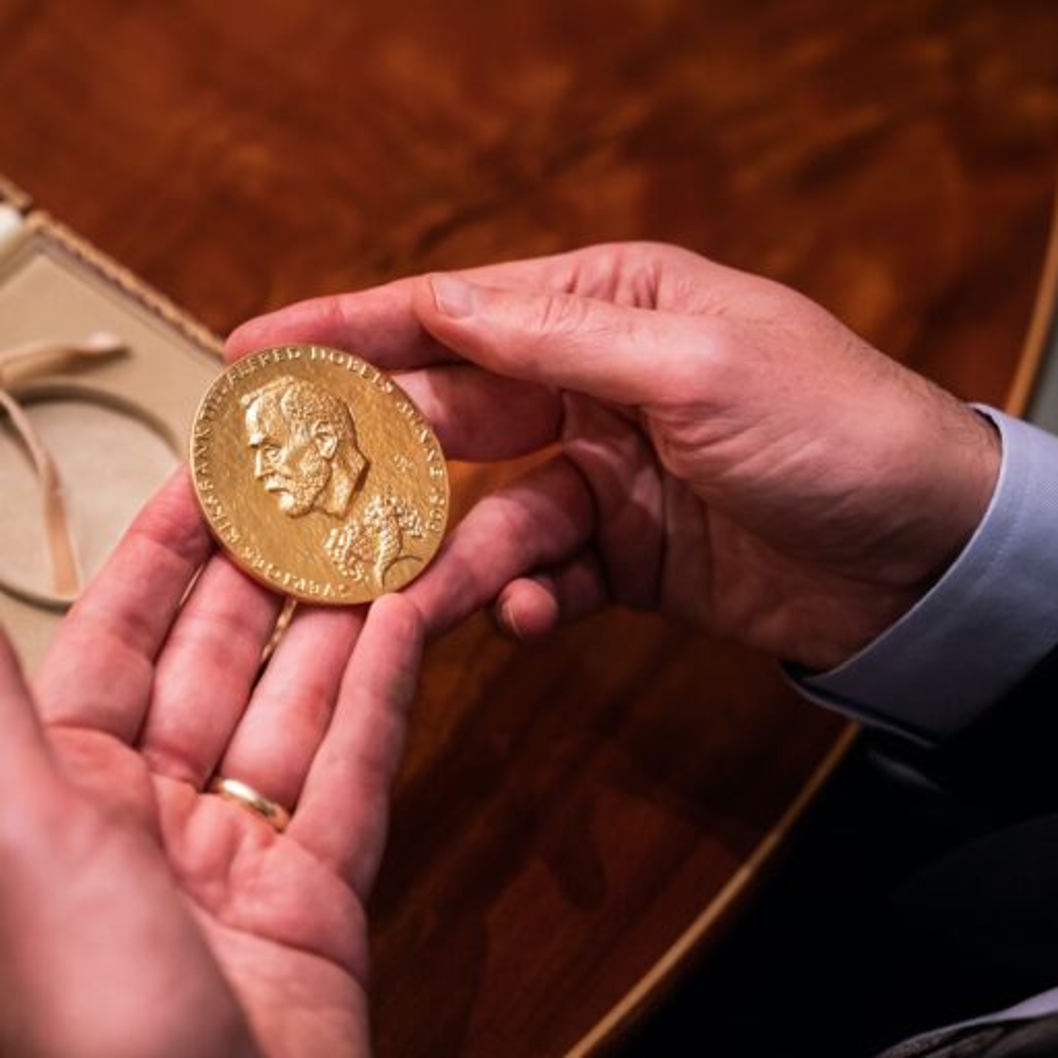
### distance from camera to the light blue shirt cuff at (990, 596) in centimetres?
47 centimeters.

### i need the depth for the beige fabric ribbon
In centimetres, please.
48 centimeters.

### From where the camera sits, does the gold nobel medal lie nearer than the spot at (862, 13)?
Yes.

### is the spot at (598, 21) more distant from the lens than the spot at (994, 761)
Yes.

